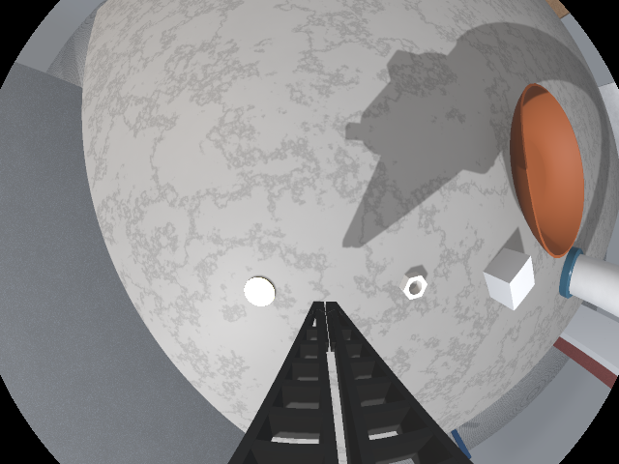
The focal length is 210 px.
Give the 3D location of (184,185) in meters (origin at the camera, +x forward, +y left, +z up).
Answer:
(0.154, 0.105, 0.039)

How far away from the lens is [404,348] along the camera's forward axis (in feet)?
0.563

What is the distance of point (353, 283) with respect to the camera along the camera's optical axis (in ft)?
0.534

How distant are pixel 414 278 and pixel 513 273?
103 millimetres

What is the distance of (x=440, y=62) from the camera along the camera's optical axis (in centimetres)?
13.3

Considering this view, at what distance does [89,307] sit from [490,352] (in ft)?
2.206

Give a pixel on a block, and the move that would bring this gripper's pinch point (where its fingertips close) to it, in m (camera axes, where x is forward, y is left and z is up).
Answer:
(510, 277), offset (0.009, -0.169, 0.001)

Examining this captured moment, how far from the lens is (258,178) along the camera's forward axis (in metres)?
0.153

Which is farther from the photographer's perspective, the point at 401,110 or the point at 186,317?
the point at 186,317

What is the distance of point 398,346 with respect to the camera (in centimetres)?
17.1

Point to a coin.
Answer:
(259,291)

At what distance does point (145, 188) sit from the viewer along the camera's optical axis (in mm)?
155

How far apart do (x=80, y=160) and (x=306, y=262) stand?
0.636 meters

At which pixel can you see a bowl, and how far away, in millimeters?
(538, 171), 140 millimeters

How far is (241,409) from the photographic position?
0.617 ft

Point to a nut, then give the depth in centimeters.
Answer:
[417,288], 15.8 centimeters

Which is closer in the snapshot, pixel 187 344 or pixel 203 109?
pixel 203 109

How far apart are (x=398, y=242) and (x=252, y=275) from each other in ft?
0.391

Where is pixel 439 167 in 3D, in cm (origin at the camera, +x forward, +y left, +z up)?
(14.9, -10.9, 5.4)

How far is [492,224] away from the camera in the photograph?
154 millimetres
